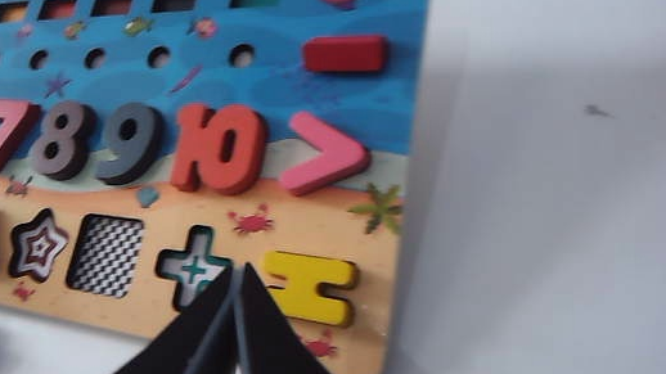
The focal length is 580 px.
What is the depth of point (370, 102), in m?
0.23
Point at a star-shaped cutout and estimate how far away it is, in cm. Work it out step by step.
Location: (40, 239)
Edge pixels: (37, 280), (42, 211)
Apparent size = sqrt((42 - 37)^2 + (280 - 211)^2) = 69 px
Real size: about 3.1 cm
Depth = focal length * real size / apparent size = 580 * 3.1 / 69 = 26.1 cm
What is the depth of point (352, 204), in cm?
21.8
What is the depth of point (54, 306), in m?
0.25
